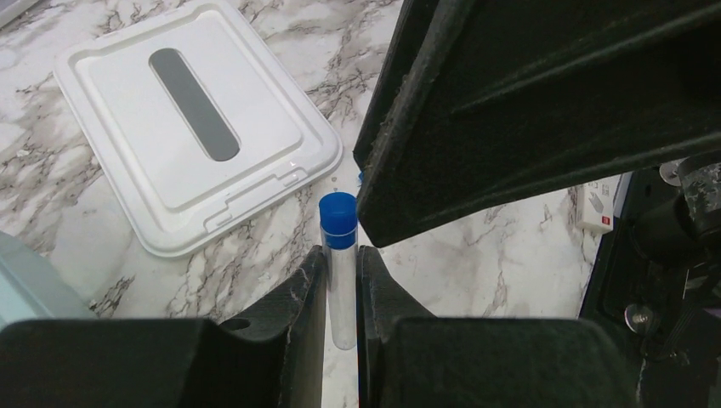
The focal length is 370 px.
tool tip to the blue cap: 3.6 centimetres
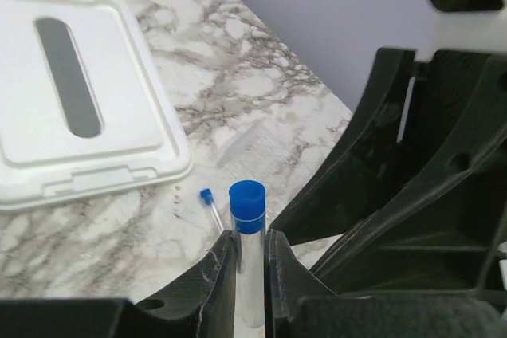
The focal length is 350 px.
tool tip to the blue cap: 3.7 centimetres
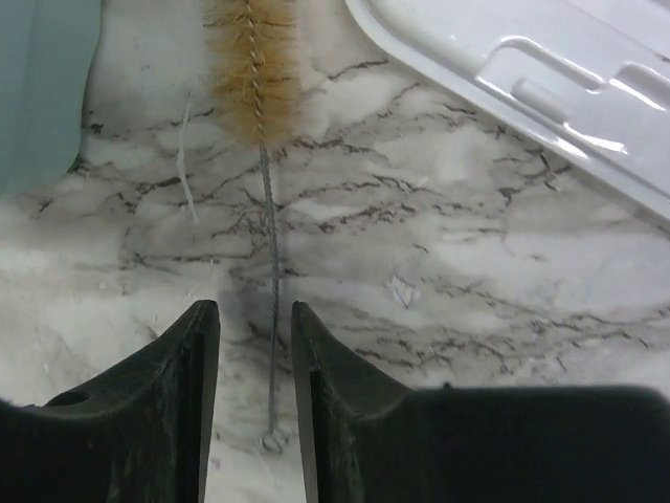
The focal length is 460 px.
tool tip to the bristle brush at 254,63: 7.8 centimetres
